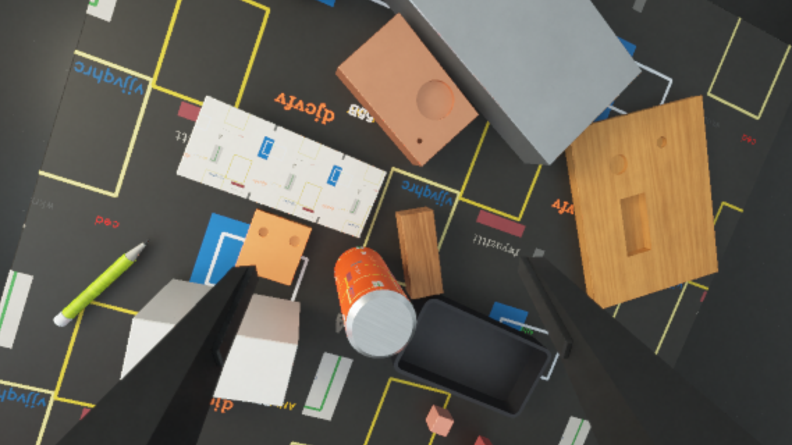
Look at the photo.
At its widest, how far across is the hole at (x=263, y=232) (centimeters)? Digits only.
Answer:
1.0
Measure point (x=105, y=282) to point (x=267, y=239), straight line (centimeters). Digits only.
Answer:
15.2
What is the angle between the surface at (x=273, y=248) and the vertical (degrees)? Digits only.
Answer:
90
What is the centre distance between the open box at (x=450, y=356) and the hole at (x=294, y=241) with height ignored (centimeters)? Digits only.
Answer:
22.8
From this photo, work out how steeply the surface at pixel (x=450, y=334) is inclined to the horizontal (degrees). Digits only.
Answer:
0
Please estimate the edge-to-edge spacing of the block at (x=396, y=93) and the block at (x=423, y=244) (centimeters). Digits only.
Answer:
4.6
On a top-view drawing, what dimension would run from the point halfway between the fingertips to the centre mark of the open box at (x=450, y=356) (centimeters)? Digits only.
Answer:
23.8
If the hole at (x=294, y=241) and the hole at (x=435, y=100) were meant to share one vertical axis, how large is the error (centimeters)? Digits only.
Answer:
19.1
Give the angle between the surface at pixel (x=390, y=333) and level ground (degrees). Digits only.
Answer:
0
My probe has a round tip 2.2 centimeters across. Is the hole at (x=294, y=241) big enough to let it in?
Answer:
No.
